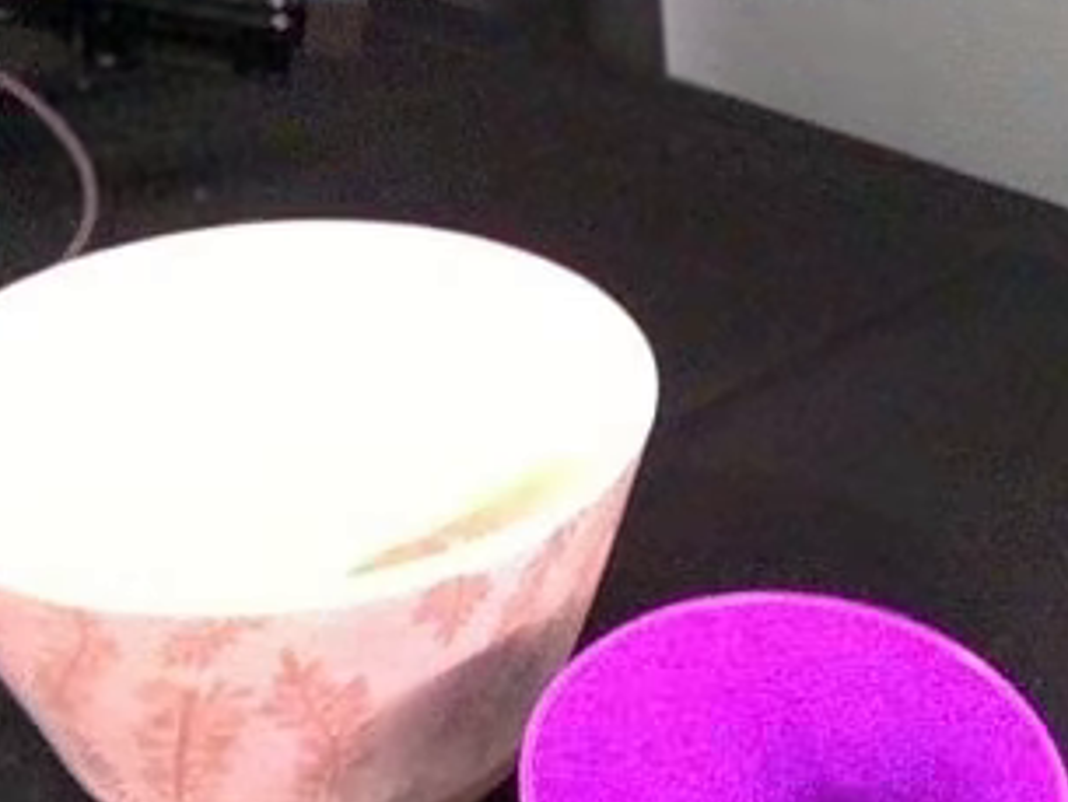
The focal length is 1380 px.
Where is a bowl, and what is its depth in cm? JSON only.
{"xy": [260, 709], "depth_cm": 20.1}
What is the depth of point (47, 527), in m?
0.266
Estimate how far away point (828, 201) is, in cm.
52.4
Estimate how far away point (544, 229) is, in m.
0.495
